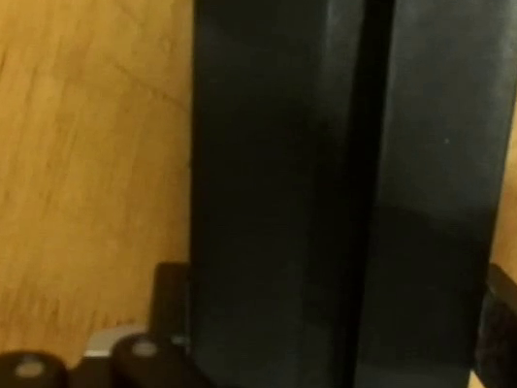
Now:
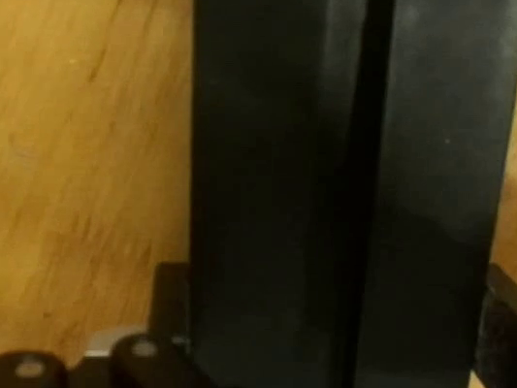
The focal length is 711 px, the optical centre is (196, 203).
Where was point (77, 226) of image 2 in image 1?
out of view
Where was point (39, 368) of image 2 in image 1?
on the gripper
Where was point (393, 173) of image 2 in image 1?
moved
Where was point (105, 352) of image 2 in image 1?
on the gripper
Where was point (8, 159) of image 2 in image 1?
out of view
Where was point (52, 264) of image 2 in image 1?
out of view
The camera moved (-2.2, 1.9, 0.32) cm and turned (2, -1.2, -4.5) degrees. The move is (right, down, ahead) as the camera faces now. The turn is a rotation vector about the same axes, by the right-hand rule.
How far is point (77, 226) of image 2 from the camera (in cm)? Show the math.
Match in image 1: out of view, so can't triangulate
Depth ≈ 17.5 cm
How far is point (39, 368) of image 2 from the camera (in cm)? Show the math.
Match in image 1: it moves with the camera, so can't triangulate
Depth ≈ 11.2 cm
